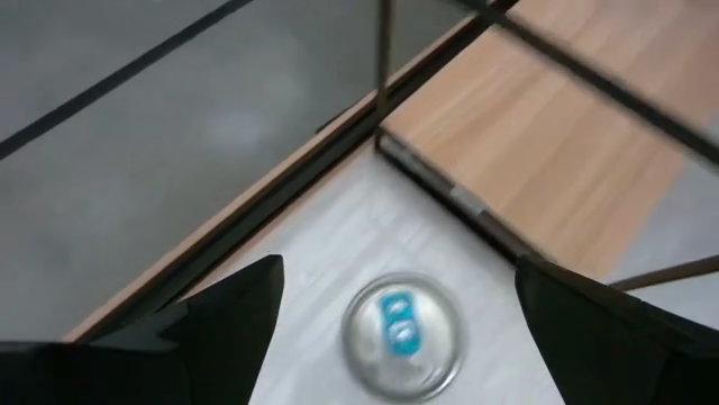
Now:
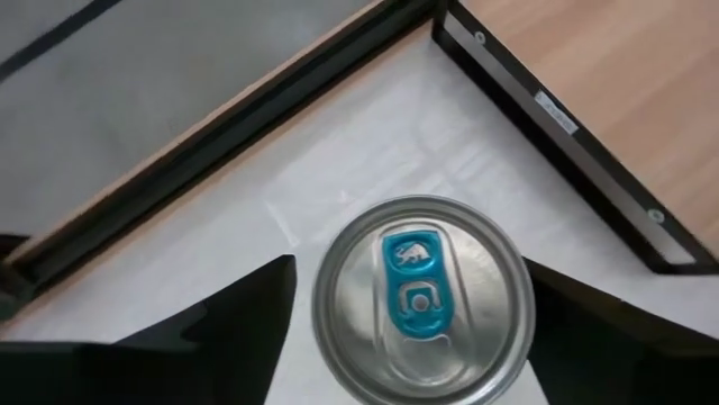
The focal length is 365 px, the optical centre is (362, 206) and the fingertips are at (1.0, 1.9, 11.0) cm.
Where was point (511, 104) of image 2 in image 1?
[438, 193]
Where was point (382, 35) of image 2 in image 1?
[336, 154]
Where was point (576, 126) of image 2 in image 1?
[483, 207]
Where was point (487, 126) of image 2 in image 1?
[423, 209]
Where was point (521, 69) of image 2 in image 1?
[441, 172]
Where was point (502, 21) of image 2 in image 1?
[426, 138]
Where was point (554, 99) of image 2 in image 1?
[466, 190]
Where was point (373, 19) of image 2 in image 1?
[329, 142]
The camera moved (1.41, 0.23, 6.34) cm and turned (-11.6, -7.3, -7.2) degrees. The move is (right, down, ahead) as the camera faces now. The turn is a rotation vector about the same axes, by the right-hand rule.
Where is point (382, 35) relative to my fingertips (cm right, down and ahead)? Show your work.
Match in image 1: (336, 154)
Lens distortion: small
Corrected for the turn = (336, 154) rotated by (11.6, 7.3, 7.2) degrees = (394, 75)
Shift in y = 75 - 35 = 40 px
Pixels from centre = 75 - 206 = -131 px
Depth = (focal length * move down - pixels from centre * move ahead) / shift = (365 * 0.23 - (-131) * 6.34) / 40 = (83.95 - (-830.54)) / 40 = 914.49 / 40 = 22.9 cm
Right of the camera = (x - centre x) * depth / focal length = (382 - 362) * 22.9 / 365 = 1.3 cm
Down from the camera = (y - centre y) * depth / focal length = (35 - 206) * 22.9 / 365 = -10.7 cm
Offset = (right, down, depth) - fingertips = (1.3, -10.7, 22.9) - (1.0, 1.9, 11.0) = (0.3, -12.6, 11.9) cm
Between the fingers? no
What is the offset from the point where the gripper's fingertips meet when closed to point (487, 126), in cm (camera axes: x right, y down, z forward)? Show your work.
Match in image 1: (423, 209)
Lens distortion: small, but the point shifts too little to triangulate reliably
Depth: about 22.9 cm
Right of the camera = (x - centre x) * depth / focal length = (487 - 362) * 22.9 / 365 = 7.8 cm
Down from the camera = (y - centre y) * depth / focal length = (126 - 206) * 22.9 / 365 = -5.0 cm
Offset = (right, down, depth) - fingertips = (7.8, -5.0, 22.9) - (1.0, 1.9, 11.0) = (6.8, -6.9, 11.9) cm
Between the fingers? no
